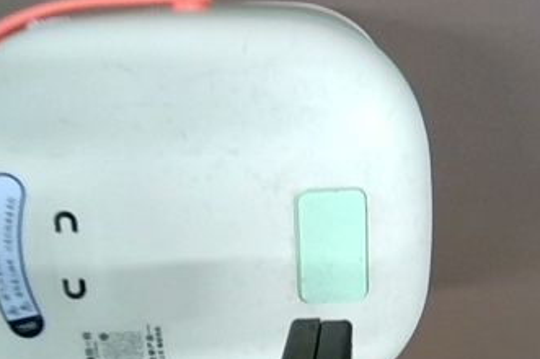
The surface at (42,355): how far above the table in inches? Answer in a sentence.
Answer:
Its height is 7.0 inches.
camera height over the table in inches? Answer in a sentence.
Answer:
It's 15.5 inches up.
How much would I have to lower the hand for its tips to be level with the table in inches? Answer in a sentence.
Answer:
The tips are 10.0 inches up.
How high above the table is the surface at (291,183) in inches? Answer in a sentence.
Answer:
It's 7.0 inches up.
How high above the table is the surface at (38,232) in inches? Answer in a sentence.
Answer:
Its height is 7.1 inches.
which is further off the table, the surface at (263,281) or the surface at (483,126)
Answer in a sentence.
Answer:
It's the surface at (263,281).
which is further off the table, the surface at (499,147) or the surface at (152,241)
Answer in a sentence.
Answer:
It's the surface at (152,241).
